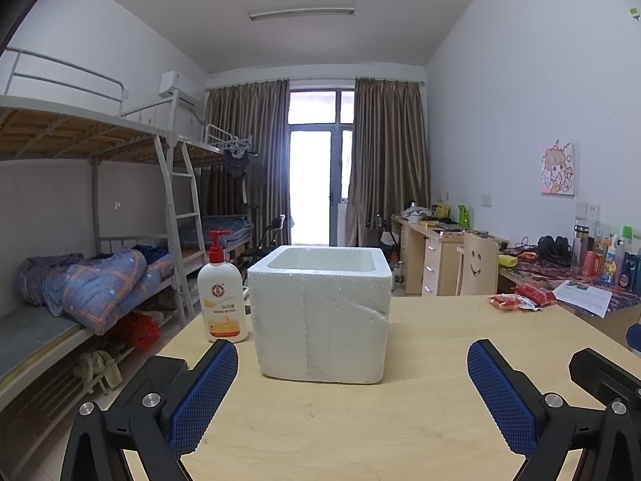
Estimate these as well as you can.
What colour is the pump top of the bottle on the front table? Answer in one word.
Red
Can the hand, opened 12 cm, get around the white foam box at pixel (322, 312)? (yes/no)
no
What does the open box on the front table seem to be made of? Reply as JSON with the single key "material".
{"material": "polystyrene foam"}
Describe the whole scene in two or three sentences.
This looks like a dormitory room, with metal-framed bunk beds on the left and cluttered desks along the right wall. In the foreground, a pump bottle and an open box stand on a table, with two gripper jaws at the bottom of the view. At the far end, long curtains hang on either side of a bright glass door.
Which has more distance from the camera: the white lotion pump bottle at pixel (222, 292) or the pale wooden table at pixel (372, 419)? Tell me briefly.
The farther one is the white lotion pump bottle.
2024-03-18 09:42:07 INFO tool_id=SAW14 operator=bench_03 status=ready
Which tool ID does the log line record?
The tool ID is SAW14
